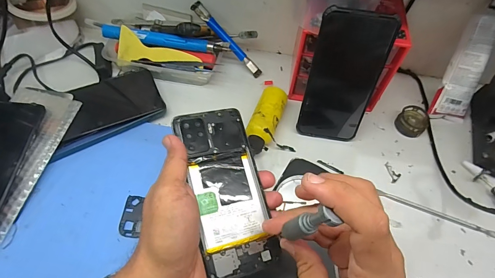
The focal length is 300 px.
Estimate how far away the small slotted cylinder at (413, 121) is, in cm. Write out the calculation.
Edges: (394, 121), (428, 121)
Physical span ≈ 4.8 cm
Span in pixels = 428 − 394 = 34 px
Distance from the camera = focal length × physical span ÷ span in pixels = 300 × 4.8 ÷ 34 = 42.4 cm
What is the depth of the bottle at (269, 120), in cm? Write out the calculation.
Edges: (278, 87), (253, 155)
Physical span ≈ 9.6 cm
Span in pixels = √((278 − 253)² + (155 − 87)²) = 72 px
Distance from the camera = focal length × physical span ÷ span in pixels = 300 × 9.6 ÷ 72 = 40.0 cm
